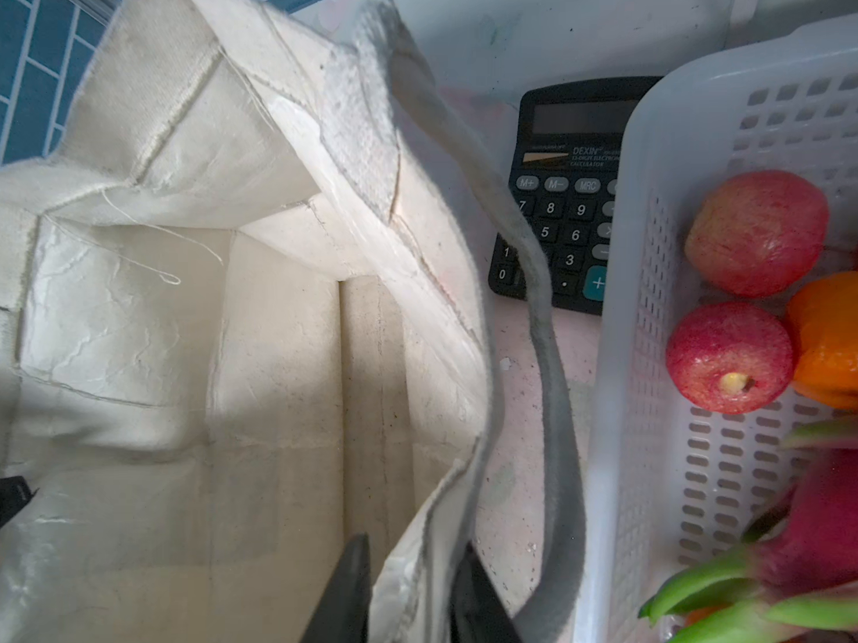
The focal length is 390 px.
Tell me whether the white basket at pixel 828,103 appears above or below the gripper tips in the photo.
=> above
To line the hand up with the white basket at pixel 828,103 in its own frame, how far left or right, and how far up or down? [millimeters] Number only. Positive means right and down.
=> [200, -94]
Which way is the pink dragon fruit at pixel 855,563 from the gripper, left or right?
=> right
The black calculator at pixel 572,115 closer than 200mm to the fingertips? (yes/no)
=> no
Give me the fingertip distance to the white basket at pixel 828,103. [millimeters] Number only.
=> 263
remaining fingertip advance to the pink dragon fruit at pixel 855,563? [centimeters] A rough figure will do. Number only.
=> 3
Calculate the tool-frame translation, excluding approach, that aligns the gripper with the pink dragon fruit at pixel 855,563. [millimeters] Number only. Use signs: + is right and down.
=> [172, 52]
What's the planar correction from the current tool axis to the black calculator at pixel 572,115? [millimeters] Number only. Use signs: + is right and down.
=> [127, -89]
